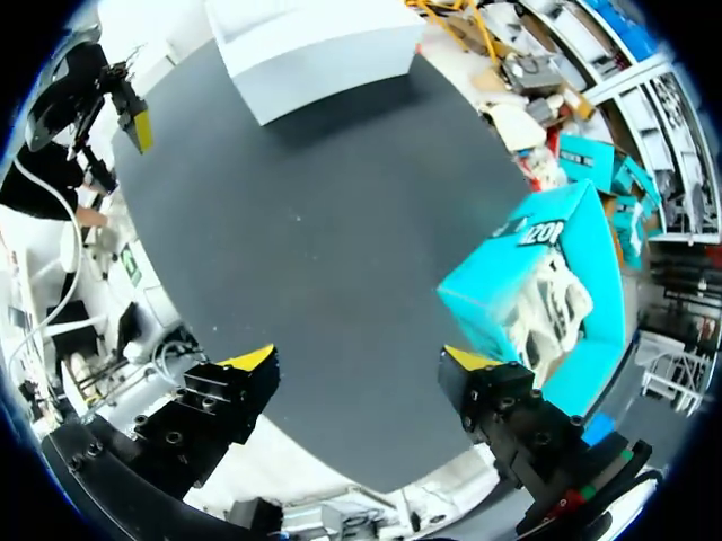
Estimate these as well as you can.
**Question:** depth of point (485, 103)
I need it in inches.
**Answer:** 40.7 in

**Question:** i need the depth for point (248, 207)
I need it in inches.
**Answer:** 13.3 in

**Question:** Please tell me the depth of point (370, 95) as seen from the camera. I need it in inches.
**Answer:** 13.4 in

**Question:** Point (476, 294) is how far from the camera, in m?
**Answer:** 0.256 m

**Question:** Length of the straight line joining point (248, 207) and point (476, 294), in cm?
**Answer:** 34.5 cm

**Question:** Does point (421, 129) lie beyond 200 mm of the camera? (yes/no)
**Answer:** yes

